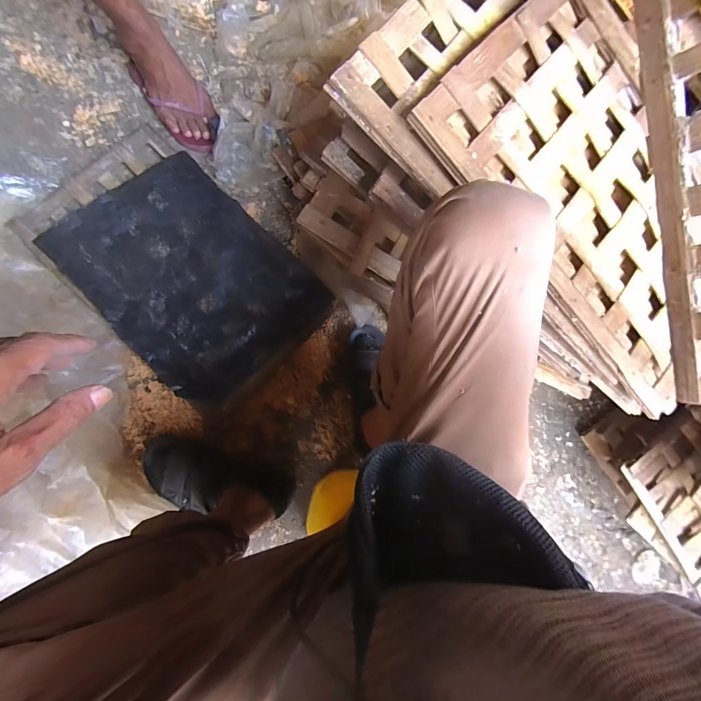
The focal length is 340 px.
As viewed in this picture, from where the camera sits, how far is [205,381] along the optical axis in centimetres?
63.1

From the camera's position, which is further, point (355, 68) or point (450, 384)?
point (355, 68)

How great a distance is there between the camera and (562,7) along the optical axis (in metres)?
0.432

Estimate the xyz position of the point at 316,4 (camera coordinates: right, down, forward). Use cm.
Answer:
(-7.0, -70.4, 68.9)

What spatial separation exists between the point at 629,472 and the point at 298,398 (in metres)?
0.613

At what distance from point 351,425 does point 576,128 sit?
1.954 feet

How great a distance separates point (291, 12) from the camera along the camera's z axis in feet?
2.378

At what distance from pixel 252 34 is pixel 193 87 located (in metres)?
0.222

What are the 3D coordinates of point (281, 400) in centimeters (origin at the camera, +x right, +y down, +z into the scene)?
(-13.7, 10.0, 67.6)

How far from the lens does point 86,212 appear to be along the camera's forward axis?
62.6 cm

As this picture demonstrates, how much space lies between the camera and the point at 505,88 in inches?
15.87

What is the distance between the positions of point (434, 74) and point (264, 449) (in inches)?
25.22

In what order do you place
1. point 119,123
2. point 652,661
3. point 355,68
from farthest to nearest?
point 119,123 > point 355,68 > point 652,661

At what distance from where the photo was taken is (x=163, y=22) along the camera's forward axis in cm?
72.0

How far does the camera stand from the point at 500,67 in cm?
39.8

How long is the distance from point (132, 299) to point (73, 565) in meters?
0.428

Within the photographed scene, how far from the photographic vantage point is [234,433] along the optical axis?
65.0cm

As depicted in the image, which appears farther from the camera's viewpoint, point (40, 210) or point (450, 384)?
point (40, 210)

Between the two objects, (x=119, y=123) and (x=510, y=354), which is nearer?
(x=510, y=354)

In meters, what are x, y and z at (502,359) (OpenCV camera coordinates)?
(0.141, 0.008, 0.314)

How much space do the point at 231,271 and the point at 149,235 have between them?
0.165m

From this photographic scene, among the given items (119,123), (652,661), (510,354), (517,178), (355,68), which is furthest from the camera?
(119,123)

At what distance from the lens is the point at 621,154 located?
0.457 m
